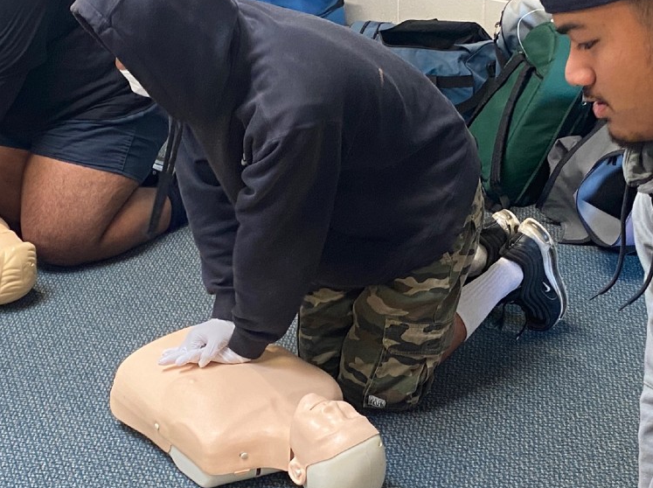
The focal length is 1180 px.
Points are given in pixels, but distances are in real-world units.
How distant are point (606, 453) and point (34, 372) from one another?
1137 millimetres

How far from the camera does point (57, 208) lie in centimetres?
275

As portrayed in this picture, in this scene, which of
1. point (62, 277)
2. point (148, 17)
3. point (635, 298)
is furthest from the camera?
point (62, 277)

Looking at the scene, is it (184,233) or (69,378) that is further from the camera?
(184,233)

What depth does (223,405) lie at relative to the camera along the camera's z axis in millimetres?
1977

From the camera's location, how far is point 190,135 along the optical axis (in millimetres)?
2161

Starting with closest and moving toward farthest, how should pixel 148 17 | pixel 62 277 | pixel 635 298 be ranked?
pixel 148 17 → pixel 635 298 → pixel 62 277

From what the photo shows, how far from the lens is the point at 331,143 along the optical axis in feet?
6.18

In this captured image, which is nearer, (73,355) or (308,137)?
(308,137)

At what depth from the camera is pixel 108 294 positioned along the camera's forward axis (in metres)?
2.71

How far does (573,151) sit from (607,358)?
710mm

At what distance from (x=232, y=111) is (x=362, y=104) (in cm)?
21

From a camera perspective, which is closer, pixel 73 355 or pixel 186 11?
pixel 186 11

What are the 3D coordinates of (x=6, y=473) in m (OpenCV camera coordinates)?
(-0.56, 0.40, 2.05)

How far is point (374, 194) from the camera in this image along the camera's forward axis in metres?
2.05

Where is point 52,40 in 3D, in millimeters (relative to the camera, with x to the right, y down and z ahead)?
(-621, -457, 2738)

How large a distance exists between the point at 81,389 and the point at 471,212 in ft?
2.73

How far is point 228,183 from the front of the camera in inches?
77.8

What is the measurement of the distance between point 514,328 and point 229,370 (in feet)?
2.37

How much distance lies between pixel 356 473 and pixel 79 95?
134 cm

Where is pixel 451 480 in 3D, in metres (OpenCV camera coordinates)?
(0.21, 0.41, 2.00)

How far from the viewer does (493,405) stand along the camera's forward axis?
2.22 meters

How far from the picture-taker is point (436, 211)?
2107 mm
